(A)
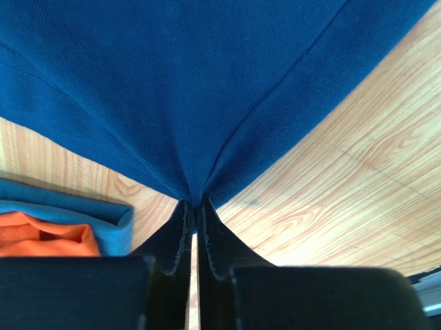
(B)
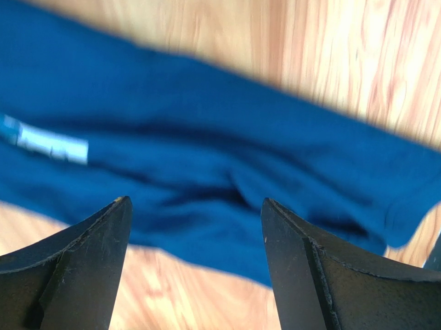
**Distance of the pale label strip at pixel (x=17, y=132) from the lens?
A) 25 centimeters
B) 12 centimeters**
A

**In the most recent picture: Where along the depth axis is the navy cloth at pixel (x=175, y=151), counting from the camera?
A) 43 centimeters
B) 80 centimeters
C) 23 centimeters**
C

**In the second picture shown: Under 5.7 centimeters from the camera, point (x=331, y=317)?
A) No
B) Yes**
A

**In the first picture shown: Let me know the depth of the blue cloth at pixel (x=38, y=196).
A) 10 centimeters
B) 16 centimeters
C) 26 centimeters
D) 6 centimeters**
B

